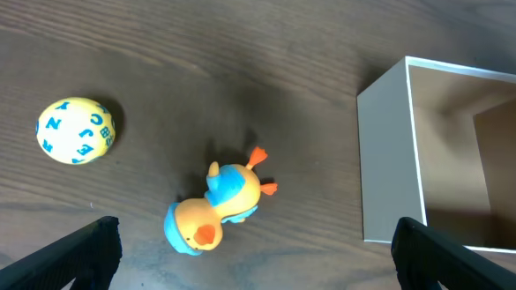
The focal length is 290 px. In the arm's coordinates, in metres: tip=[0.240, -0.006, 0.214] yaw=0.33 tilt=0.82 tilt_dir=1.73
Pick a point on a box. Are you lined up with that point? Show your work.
Box: pixel (445, 113)
Spot straight below the gripper: (215, 234)
Error right in the picture: about 0.318 m
Error up in the picture: about 0.165 m
Picture right, in the arm's axes = (cos(yaw), sin(yaw)) = (cos(0.33), sin(0.33)) = (0.946, 0.324)
Picture up, in the arm's axes = (-sin(yaw), cos(yaw)) = (-0.324, 0.946)
Move = error right * picture right + error up * picture up = 0.318 * (0.946, 0.324) + 0.165 * (-0.324, 0.946) = (0.247, 0.259) m
New position = tip + move = (0.240, -0.006) + (0.247, 0.259) = (0.487, 0.253) m
Distance to move = sqrt(0.247^2 + 0.259^2) = 0.358 m
Lined up (within 0.02 m)? 0.358 >= 0.02, so no
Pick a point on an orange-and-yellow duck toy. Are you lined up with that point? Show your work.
Orange-and-yellow duck toy: pixel (196, 216)
Spot straight below the gripper: (215, 234)
Error right in the picture: about -0.018 m
Error up in the picture: about 0.015 m
Picture right, in the arm's axes = (cos(yaw), sin(yaw)) = (cos(0.33), sin(0.33)) = (0.946, 0.324)
Picture up, in the arm's axes = (-sin(yaw), cos(yaw)) = (-0.324, 0.946)
Move = error right * picture right + error up * picture up = -0.018 * (0.946, 0.324) + 0.015 * (-0.324, 0.946) = (-0.022, 0.008) m
New position = tip + move = (0.240, -0.006) + (-0.022, 0.008) = (0.218, 0.002) m
Distance to move = sqrt((-0.022)^2 + 0.008^2) = 0.023 m
Lined up (within 0.02 m)? 0.023 >= 0.02, so no
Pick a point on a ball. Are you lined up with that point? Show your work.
Ball: pixel (75, 130)
Spot straight below the gripper: (215, 234)
Error right in the picture: about -0.130 m
Error up in the picture: about 0.085 m
Picture right, in the arm's axes = (cos(yaw), sin(yaw)) = (cos(0.33), sin(0.33)) = (0.946, 0.324)
Picture up, in the arm's axes = (-sin(yaw), cos(yaw)) = (-0.324, 0.946)
Move = error right * picture right + error up * picture up = -0.130 * (0.946, 0.324) + 0.085 * (-0.324, 0.946) = (-0.151, 0.038) m
New position = tip + move = (0.240, -0.006) + (-0.151, 0.038) = (0.089, 0.032) m
Distance to move = sqrt((-0.151)^2 + 0.038^2) = 0.156 m
Lined up (within 0.02 m)? 0.156 >= 0.02, so no
